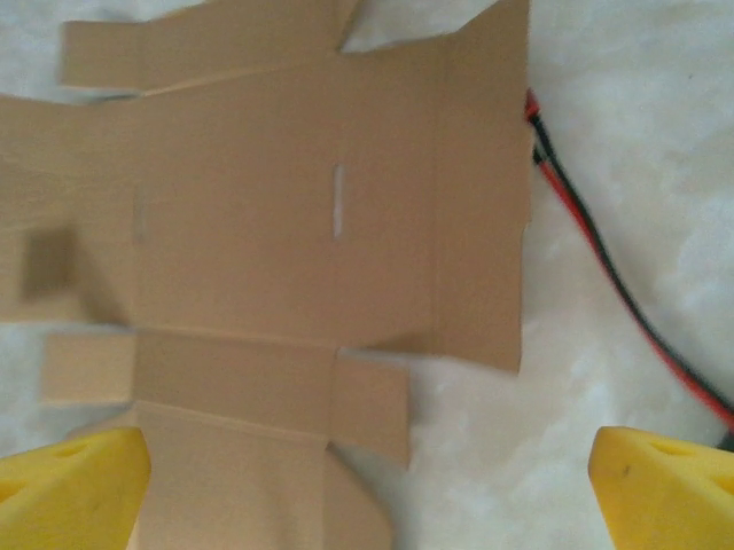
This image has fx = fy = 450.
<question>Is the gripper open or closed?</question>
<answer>The gripper is open.</answer>
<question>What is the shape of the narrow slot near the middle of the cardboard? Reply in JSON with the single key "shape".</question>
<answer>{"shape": "thin rectangle"}</answer>
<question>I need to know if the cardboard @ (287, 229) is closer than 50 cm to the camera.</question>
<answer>Yes.</answer>
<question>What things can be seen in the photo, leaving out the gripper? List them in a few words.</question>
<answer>Unfolded cardboard box, red and black cable</answer>
